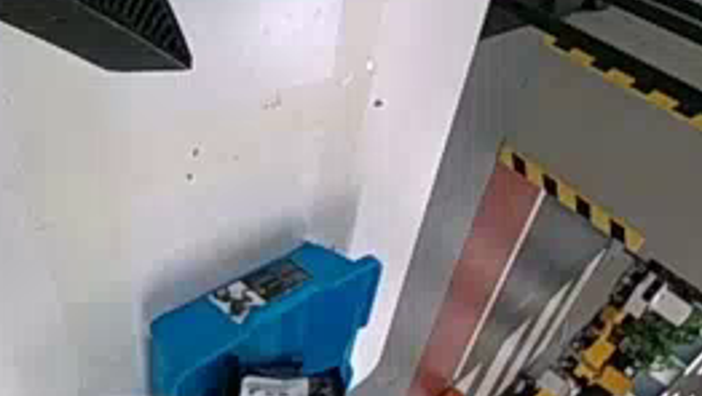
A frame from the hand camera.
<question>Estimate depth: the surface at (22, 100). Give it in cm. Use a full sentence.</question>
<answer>Relative to the camera, the surface at (22, 100) sits at a depth of 33.0 cm.</answer>
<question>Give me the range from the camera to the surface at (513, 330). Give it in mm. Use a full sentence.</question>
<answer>The range from the camera to the surface at (513, 330) is 5618 mm.</answer>
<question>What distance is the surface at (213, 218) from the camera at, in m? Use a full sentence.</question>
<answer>In this image, the depth of the surface at (213, 218) is roughly 0.488 m.</answer>
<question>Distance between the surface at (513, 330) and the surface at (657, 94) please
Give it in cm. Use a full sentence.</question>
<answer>In the real scene, the surface at (513, 330) and the surface at (657, 94) are separated by 384.6 cm, point to point.</answer>
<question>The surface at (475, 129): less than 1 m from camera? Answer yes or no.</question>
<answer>no</answer>
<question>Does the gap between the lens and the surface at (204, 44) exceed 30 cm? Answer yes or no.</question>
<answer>yes</answer>
